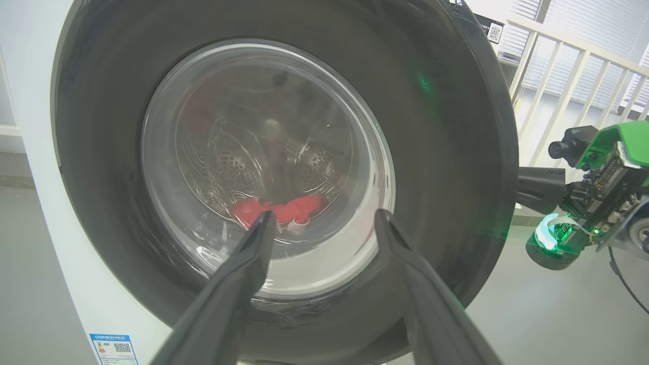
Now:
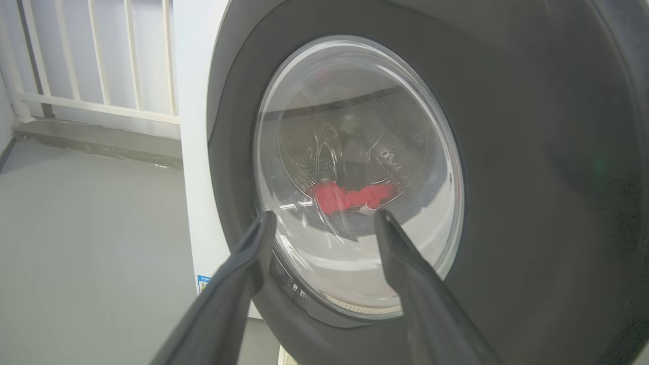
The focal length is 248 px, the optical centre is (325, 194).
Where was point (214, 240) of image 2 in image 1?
[103, 289]
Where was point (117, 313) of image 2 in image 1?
out of view
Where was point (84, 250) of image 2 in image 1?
out of view
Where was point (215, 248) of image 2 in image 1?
[107, 298]
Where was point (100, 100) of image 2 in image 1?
out of view
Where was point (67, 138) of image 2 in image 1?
out of view
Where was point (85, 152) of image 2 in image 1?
out of view
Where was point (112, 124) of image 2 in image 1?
out of view
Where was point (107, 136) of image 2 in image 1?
out of view
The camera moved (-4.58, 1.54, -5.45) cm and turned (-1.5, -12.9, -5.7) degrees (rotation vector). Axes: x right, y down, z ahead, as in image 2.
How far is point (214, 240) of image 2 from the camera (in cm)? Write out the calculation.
Match in image 1: (103, 289)
Lens distortion: too large to triangulate
Estimated depth ≈ 50.3 cm
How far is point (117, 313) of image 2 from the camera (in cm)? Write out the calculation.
Match in image 1: out of view, so can't triangulate
Estimated depth ≈ 58.0 cm
